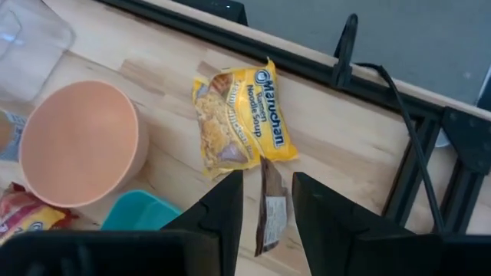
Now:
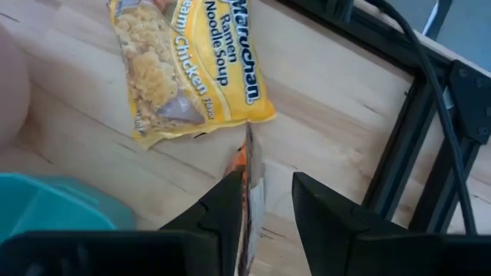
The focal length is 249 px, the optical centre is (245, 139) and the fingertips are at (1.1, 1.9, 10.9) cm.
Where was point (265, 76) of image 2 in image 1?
[291, 128]
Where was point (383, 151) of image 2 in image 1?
[392, 183]
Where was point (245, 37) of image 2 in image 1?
[273, 105]
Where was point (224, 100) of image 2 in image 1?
[259, 145]
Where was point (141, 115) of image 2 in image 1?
[208, 157]
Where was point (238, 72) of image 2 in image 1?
[267, 127]
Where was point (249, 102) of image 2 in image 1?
[276, 147]
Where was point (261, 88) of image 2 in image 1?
[285, 137]
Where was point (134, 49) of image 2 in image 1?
[205, 118]
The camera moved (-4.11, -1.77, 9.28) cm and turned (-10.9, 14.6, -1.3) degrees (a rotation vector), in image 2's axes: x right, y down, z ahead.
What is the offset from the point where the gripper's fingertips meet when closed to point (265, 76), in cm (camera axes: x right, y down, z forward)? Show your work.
In image 1: (291, 128)
Lens distortion: small
Without the rotation = (291, 128) rotated by (10.9, -14.6, 1.3) degrees = (228, 80)
Parallax in x = 228 - 265 = -37 px
Pixels from centre = 228 - 245 = -17 px
Depth = (focal length × move right - pixels from centre × move ahead) / parallax = (249 × (-4.11) - (-17) × 9.28) / (-37) = (-1023.39 - (-157.76)) / (-37) = -865.63 / (-37) = 23.4 cm
Right of the camera = (x - centre x) × depth / focal length = (265 - 245) × 23.4 / 249 = 1.9 cm
Down from the camera = (y - centre y) × depth / focal length = (76 - 139) × 23.4 / 249 = -5.9 cm
Offset = (right, down, depth) - fingertips = (1.9, -5.9, 23.4) - (1.1, 1.9, 10.9) = (0.8, -7.8, 12.5) cm
If I closed now, would that point be between the fingertips? no
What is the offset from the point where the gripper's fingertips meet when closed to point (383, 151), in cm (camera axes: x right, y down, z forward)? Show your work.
In image 1: (392, 183)
Lens distortion: small
Without the rotation = (392, 183) rotated by (10.9, -14.6, 1.3) degrees = (314, 135)
Parallax in x = 314 - 383 = -69 px
Pixels from centre = 314 - 245 = 69 px
Depth = (focal length × move right - pixels from centre × move ahead) / parallax = (249 × (-4.11) - 69 × 9.28) / (-69) = (-1023.39 - 640.32) / (-69) = -1663.71 / (-69) = 24.1 cm
Right of the camera = (x - centre x) × depth / focal length = (383 - 245) × 24.1 / 249 = 13.4 cm
Down from the camera = (y - centre y) × depth / focal length = (151 - 139) × 24.1 / 249 = 1.2 cm
Offset = (right, down, depth) - fingertips = (13.4, 1.2, 24.1) - (1.1, 1.9, 10.9) = (12.3, -0.7, 13.2) cm
If I closed now, would that point be between the fingertips? no
